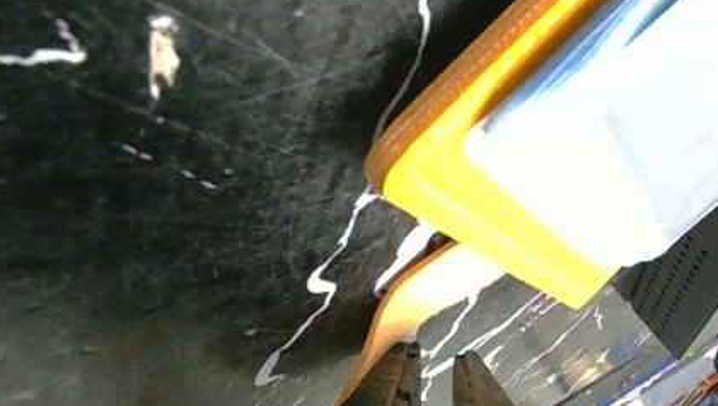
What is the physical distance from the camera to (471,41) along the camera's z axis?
0.271 feet

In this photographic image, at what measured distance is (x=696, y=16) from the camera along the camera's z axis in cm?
7.6

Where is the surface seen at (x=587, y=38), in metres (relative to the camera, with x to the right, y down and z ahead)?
(0.023, -0.016, 0.073)

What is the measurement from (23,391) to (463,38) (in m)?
0.063

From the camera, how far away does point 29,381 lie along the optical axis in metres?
0.084

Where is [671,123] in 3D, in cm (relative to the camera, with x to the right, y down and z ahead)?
(4.1, -1.0, 9.4)

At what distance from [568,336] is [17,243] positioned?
0.190 metres

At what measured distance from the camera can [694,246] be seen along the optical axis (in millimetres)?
175

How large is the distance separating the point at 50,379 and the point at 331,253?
0.037 meters

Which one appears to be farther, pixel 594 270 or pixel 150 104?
pixel 594 270

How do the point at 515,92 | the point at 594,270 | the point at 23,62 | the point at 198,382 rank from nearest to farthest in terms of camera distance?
the point at 23,62 < the point at 515,92 < the point at 198,382 < the point at 594,270

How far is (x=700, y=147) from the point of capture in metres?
0.105

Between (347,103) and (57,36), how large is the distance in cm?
3.1

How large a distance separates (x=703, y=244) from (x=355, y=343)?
95mm

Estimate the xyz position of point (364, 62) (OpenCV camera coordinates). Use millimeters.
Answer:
(1, -14, 76)

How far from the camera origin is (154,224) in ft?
0.251

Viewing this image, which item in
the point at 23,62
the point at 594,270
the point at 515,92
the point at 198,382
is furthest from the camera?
the point at 594,270

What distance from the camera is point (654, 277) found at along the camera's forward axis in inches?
8.18

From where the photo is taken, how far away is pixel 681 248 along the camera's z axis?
0.182 m

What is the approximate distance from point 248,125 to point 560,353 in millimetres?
192

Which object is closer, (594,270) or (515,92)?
(515,92)

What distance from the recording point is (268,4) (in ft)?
0.209
